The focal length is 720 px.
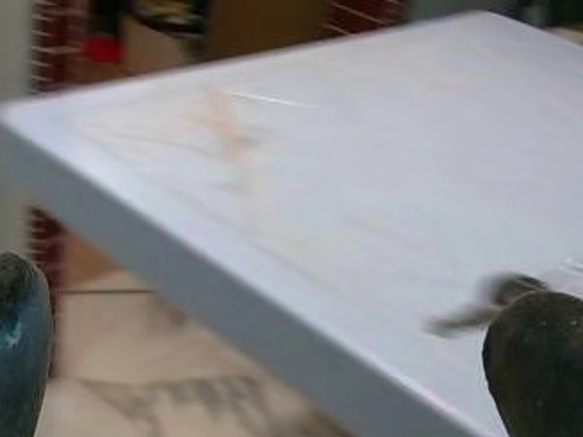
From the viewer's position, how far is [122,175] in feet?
1.26

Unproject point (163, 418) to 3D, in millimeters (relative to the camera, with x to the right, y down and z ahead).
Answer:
(-215, 333, 1163)

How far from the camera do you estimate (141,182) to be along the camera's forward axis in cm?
38.4

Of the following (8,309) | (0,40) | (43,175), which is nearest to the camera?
(8,309)

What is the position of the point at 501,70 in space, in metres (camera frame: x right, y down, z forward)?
(0.236, -0.166, 0.875)

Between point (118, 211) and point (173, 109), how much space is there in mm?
119

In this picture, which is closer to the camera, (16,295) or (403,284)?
(16,295)

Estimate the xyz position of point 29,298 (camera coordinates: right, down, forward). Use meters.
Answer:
(-0.033, 0.010, 0.086)

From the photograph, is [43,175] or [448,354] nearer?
[448,354]

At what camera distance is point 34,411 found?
88 millimetres

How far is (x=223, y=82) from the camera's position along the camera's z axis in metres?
0.54

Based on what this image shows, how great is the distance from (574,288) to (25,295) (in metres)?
0.35

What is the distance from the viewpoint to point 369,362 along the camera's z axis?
1.000ft

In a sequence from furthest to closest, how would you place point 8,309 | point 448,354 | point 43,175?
point 43,175 > point 448,354 > point 8,309

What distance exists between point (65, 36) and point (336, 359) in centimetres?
73.0

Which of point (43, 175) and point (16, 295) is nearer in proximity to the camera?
point (16, 295)

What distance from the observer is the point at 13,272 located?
0.288 feet

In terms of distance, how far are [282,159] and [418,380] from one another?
0.19 metres

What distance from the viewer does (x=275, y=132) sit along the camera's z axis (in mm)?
481

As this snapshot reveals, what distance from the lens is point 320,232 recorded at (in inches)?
14.98

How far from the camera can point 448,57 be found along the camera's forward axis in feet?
2.82

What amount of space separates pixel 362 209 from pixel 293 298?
0.11 m
